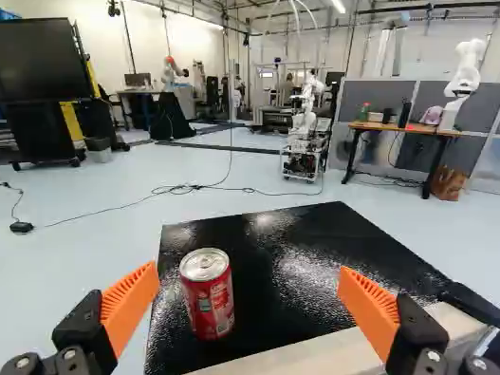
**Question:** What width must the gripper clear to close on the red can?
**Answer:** 5.4 centimeters

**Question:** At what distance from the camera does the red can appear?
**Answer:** 26.2 centimeters

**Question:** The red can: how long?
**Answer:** 11.9 centimeters

